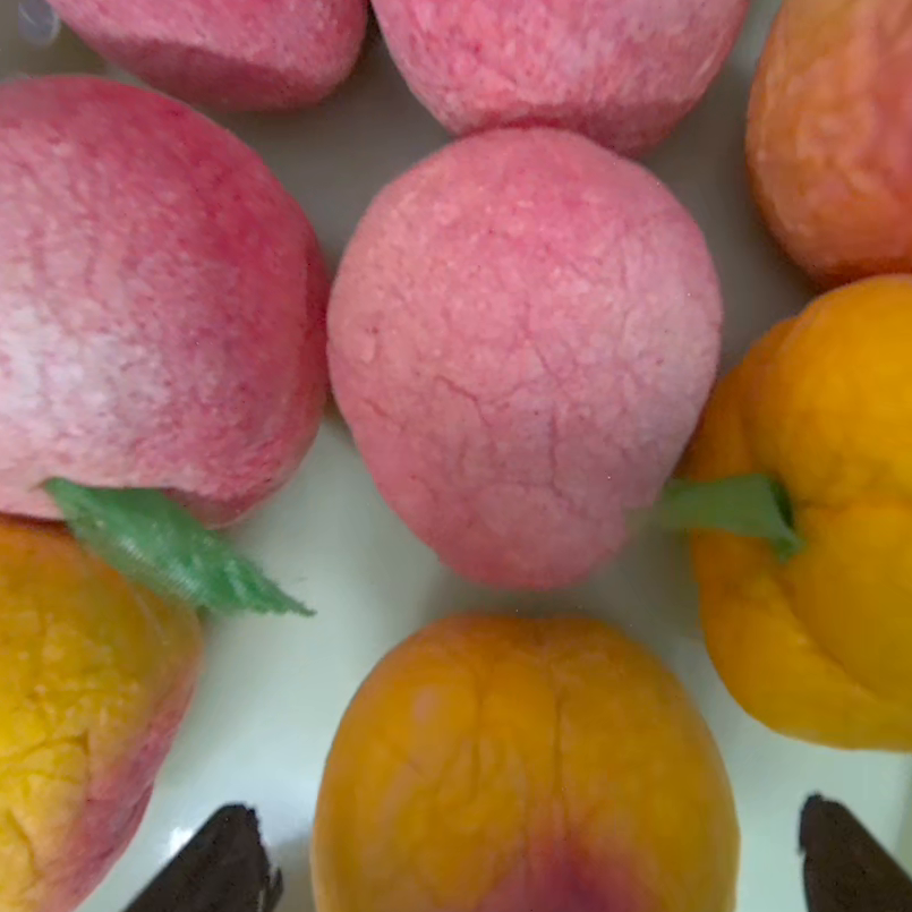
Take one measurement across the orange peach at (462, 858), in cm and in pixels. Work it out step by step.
True span ≈ 5.9 cm
Opposite edges: (313, 858), (739, 858)
Span in pixels = 739 - 313 = 426 px
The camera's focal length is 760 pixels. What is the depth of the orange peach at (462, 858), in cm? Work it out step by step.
Distance from the camera = focal length × true span / span in pixels = 760 × 5.9 / 426 = 10.5 cm
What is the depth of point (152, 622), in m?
0.12
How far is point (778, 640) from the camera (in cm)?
10.7
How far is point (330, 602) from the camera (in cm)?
15.1
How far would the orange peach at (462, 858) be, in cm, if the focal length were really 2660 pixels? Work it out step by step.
Distance from the camera = focal length × true span / span in pixels = 2660 × 5.9 / 426 = 36.8 cm
